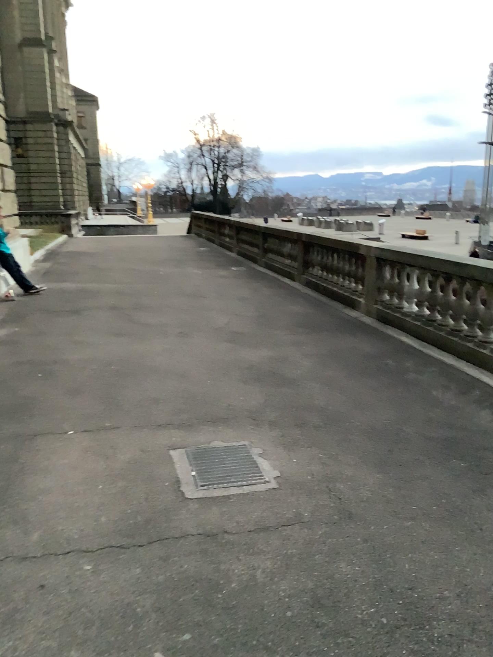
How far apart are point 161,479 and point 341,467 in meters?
1.15

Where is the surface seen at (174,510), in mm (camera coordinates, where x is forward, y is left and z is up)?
(2998, 389, -1040)

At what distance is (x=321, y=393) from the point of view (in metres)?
4.82

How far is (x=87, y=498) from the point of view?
122 inches

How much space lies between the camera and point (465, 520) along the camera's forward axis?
9.79 ft

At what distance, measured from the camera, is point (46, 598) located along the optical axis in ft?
7.66

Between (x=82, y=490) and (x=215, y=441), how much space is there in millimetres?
1012

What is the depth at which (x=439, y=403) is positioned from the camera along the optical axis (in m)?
4.68

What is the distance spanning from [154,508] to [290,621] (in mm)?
1044

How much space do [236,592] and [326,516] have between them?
77cm

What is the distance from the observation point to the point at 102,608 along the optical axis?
229 centimetres

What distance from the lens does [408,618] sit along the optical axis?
2.29m

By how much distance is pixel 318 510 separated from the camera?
119 inches

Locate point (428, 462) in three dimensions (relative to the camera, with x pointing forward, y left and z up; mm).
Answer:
(3643, -1223, -938)

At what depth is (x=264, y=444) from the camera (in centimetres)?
384

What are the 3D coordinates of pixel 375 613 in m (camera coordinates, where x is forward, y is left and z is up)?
(2.31, -0.55, -1.24)
